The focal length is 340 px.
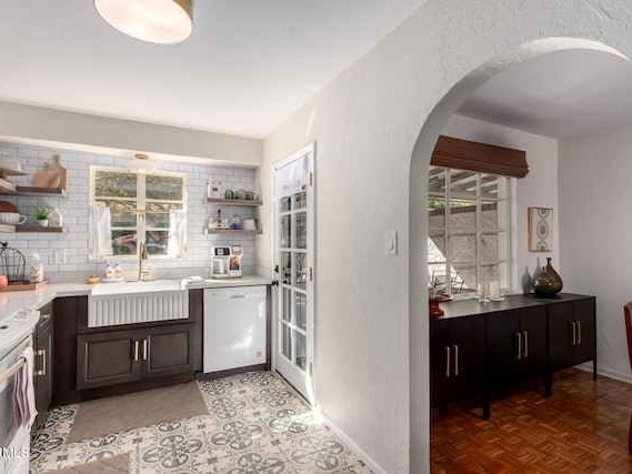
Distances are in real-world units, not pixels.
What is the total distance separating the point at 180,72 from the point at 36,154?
1.87 m

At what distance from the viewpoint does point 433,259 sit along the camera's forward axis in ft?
10.5

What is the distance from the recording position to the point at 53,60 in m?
2.12

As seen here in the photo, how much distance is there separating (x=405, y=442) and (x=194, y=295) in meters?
2.17

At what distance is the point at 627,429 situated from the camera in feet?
8.09

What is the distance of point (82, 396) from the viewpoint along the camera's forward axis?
9.12 ft

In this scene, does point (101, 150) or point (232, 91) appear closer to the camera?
point (232, 91)

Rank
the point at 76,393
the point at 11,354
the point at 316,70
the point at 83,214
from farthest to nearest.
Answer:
the point at 83,214, the point at 76,393, the point at 316,70, the point at 11,354

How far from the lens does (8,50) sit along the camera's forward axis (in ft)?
6.56

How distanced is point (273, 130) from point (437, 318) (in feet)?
7.71

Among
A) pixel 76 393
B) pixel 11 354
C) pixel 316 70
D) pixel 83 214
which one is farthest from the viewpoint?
pixel 83 214

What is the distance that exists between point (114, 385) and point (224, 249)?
1.58 meters

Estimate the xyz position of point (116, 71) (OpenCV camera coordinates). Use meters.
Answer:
(-1.35, -1.12, 2.26)

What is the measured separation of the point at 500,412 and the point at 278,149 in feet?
9.75

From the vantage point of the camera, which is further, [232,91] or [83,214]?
[83,214]

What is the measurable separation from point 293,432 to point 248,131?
277 centimetres

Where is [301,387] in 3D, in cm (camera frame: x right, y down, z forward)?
(-12, 128, 288)

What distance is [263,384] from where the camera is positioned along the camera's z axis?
10.3 ft

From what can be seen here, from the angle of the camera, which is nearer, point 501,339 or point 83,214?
point 501,339

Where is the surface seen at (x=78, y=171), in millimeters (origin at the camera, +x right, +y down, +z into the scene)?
(-2321, -640, 3252)

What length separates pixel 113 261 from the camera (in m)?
3.38

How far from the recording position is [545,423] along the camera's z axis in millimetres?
2543

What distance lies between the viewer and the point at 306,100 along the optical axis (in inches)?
109
